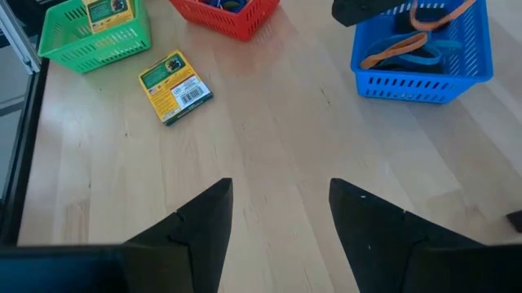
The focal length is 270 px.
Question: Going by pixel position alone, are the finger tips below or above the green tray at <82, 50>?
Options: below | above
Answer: below

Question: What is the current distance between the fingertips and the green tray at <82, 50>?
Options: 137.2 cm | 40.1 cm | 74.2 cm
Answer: 40.1 cm

